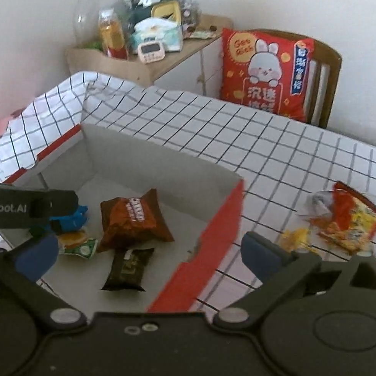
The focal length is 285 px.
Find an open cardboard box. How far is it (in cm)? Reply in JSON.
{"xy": [157, 156], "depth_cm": 38.1}
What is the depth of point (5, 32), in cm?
66.9
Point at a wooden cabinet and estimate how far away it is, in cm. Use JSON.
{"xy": [140, 68], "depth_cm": 72.7}
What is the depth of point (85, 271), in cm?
35.6
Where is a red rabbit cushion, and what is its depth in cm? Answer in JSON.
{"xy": [265, 72], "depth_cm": 94.8}
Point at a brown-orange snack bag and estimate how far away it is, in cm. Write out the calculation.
Pixel: (132, 219)
Endpoints: (102, 223), (162, 215)
Span in the image = √((162 − 102)² + (223 − 215)²) = 61 px
True span ≈ 8.3 cm
Distance from the camera = focal length × true span ÷ span in the image = 285 × 8.3 ÷ 61 = 38.8 cm
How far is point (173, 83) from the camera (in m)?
0.826
